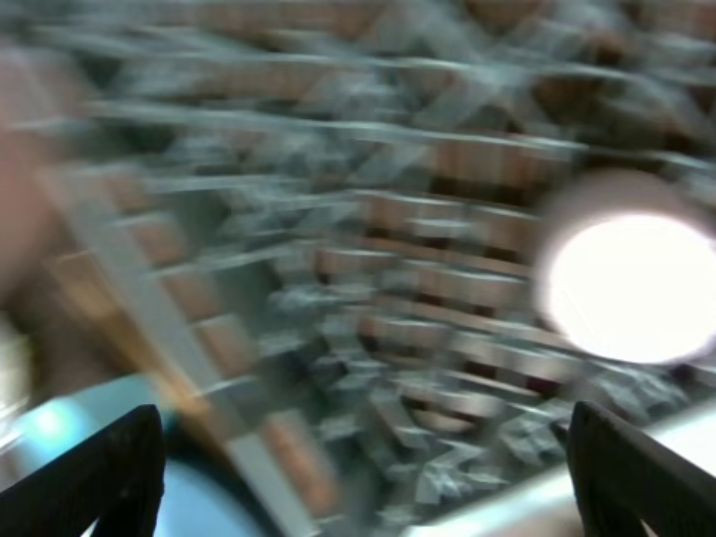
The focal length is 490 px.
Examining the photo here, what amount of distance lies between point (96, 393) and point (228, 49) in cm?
27.8

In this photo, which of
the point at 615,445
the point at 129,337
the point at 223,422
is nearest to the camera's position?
the point at 615,445

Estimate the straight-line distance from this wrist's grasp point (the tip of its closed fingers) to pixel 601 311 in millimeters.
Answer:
183

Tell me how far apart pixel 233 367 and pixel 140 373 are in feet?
0.609

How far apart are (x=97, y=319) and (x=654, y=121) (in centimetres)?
44.8

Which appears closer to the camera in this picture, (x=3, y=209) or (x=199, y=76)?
(x=199, y=76)

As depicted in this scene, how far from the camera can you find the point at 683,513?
0.062 metres

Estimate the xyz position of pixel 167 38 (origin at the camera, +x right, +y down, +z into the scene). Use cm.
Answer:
(-13.1, -15.9, 33.5)

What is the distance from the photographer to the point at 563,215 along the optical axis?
0.805ft

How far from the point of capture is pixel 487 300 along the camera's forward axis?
27.8cm

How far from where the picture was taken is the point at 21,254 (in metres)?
0.475

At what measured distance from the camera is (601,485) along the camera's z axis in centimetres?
8.3

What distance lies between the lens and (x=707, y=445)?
0.259 metres

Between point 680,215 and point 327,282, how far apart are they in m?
0.205

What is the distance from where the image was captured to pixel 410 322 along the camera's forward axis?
30.8 centimetres

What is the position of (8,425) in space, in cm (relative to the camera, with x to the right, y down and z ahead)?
(-34.4, 15.5, 48.1)

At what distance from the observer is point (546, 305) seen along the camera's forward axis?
25.8cm

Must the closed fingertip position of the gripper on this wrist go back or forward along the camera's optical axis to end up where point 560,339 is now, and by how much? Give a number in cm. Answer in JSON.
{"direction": "forward", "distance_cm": 16.6}

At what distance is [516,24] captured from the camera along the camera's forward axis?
0.240 meters

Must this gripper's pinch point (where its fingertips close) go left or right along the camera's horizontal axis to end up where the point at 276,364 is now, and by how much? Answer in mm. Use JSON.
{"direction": "left", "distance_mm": 55}

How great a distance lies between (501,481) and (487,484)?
10 mm

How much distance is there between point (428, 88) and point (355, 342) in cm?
16.8

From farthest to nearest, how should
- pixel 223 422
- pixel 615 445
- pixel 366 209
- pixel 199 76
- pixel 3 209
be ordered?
pixel 3 209, pixel 199 76, pixel 366 209, pixel 223 422, pixel 615 445

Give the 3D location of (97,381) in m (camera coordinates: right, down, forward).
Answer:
(-0.244, 0.106, 0.459)

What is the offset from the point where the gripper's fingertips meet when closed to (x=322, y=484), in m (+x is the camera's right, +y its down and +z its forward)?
(-0.023, 0.093, 0.192)

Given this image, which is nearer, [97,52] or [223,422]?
[223,422]

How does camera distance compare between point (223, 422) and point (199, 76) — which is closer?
point (223, 422)
